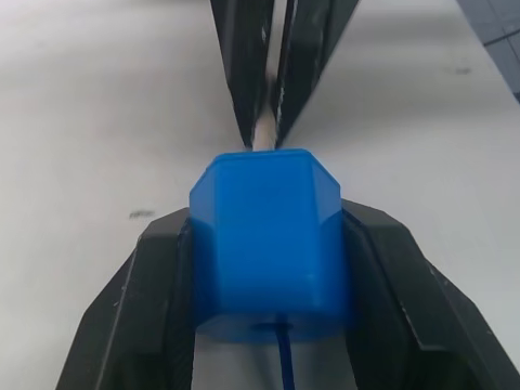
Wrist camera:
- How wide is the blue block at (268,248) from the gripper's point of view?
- roughly 28 millimetres
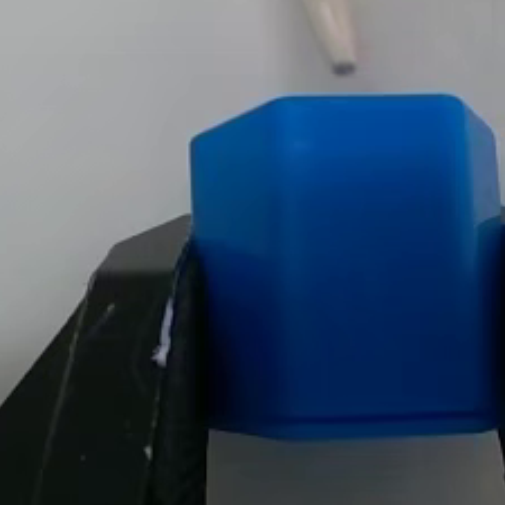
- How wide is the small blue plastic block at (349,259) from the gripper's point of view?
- roughly 28 millimetres
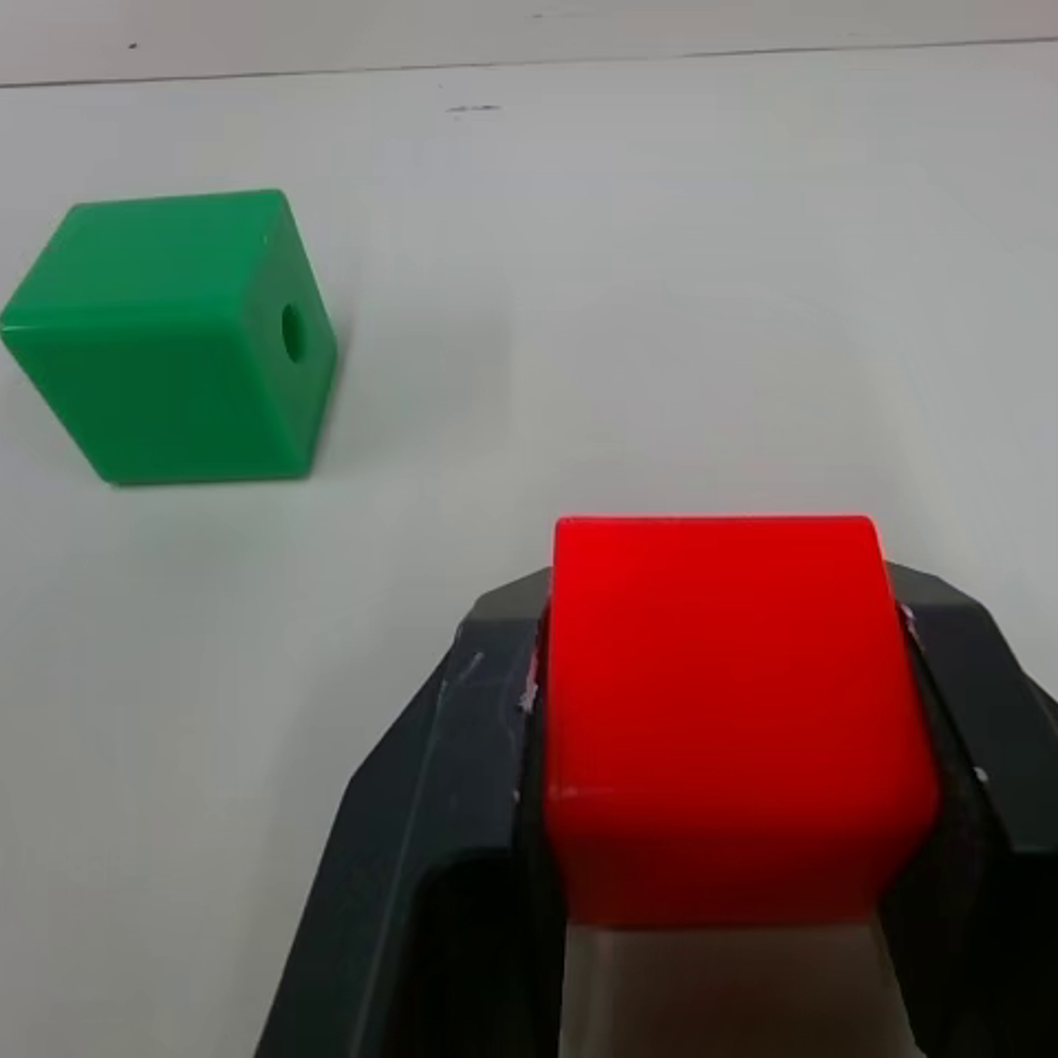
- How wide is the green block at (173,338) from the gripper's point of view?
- roughly 45 millimetres
